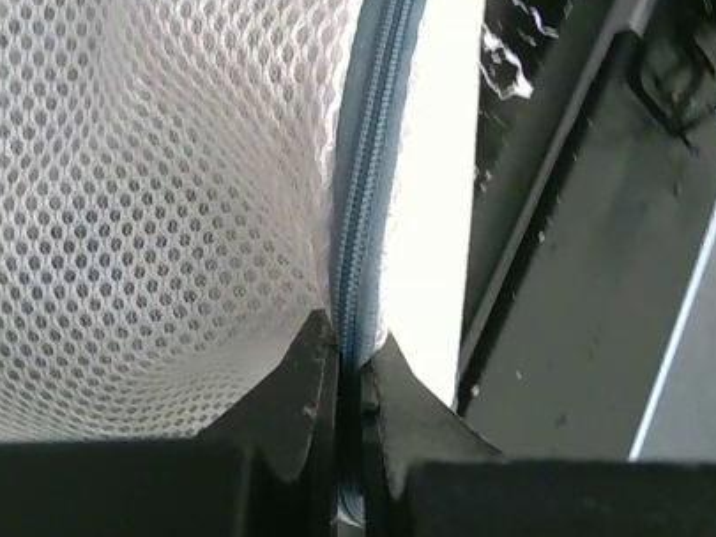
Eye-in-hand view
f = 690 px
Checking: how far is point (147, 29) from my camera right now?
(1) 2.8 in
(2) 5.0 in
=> 2
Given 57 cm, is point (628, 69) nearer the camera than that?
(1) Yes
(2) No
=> 1
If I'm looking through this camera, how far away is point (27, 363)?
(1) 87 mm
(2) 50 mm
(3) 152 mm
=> 3
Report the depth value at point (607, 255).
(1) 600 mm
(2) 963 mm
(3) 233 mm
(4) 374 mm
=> 4
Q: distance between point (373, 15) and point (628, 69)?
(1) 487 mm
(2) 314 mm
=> 2
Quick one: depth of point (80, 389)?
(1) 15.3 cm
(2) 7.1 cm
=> 1
